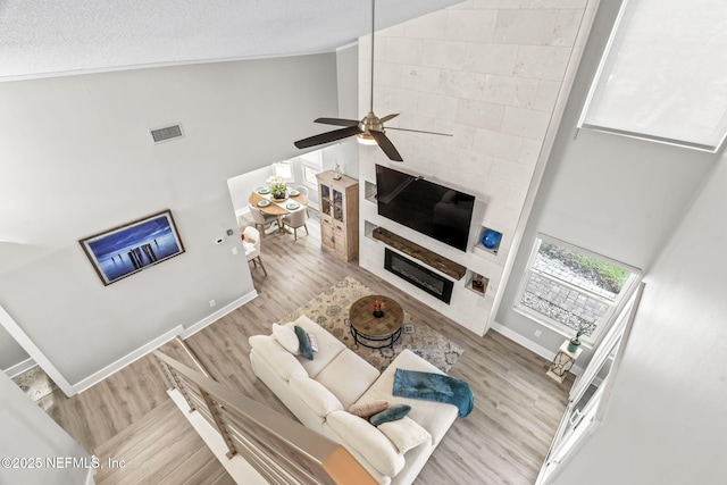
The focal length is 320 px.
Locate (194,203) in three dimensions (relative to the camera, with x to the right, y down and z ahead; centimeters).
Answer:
(-235, -54, 452)

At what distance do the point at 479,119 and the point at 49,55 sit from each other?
12.4 feet

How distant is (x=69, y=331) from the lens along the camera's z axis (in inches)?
157

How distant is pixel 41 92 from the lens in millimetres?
3006

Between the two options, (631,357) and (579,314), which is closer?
(631,357)

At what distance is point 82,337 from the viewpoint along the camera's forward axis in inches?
162

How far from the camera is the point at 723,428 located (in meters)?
0.67

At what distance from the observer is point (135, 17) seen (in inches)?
53.1

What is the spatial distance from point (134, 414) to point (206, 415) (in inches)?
108

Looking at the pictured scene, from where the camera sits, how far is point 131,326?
4.53 m

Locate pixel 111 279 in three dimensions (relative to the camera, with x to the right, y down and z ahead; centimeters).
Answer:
(-316, 47, 407)

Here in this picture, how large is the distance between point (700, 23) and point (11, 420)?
6.01 metres

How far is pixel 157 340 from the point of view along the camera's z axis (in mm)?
4875

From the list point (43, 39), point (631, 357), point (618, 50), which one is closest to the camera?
point (43, 39)

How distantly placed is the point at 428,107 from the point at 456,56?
0.66 metres

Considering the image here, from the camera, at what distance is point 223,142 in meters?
4.44

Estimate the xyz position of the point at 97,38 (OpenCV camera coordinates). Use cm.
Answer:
(-129, -99, 157)

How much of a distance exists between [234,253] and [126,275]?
150 centimetres

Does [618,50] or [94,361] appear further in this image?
[94,361]

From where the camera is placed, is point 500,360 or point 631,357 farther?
point 500,360

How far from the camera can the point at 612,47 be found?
10.3 feet

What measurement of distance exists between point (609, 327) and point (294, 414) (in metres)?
4.14

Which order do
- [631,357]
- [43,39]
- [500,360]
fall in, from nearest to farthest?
[43,39]
[631,357]
[500,360]
